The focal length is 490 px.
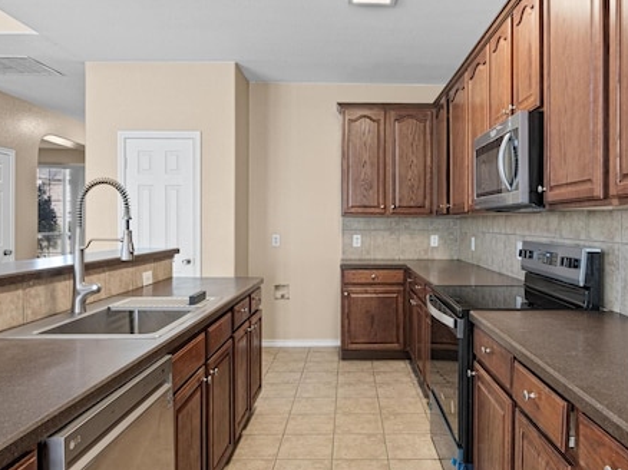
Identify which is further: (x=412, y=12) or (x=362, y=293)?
(x=362, y=293)

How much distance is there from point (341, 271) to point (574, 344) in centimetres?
299

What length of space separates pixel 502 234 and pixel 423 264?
3.27ft

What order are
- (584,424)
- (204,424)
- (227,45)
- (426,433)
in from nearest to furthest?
(584,424) < (204,424) < (426,433) < (227,45)

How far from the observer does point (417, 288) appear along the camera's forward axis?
3.76 m

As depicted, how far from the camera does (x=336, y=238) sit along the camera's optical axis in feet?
16.4

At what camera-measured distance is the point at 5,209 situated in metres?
6.02

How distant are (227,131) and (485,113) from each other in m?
2.40

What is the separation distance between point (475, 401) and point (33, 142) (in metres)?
6.41

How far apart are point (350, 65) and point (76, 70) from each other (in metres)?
2.60

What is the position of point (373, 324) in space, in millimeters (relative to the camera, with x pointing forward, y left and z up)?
(4404, -543, -795)

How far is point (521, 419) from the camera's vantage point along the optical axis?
4.99 ft

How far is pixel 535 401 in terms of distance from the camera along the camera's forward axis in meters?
1.39

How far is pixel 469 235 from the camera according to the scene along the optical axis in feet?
14.7

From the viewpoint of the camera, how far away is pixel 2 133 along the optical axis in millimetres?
5925

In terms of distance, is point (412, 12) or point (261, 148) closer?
point (412, 12)

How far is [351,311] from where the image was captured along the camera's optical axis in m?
4.42

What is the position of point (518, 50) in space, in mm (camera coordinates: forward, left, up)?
(2212, -965, 869)

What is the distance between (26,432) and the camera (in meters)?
1.00

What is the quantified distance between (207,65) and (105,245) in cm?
189

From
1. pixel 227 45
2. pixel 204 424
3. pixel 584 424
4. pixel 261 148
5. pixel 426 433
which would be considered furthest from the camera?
pixel 261 148

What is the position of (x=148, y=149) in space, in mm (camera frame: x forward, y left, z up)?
(4478, 1442, 759)
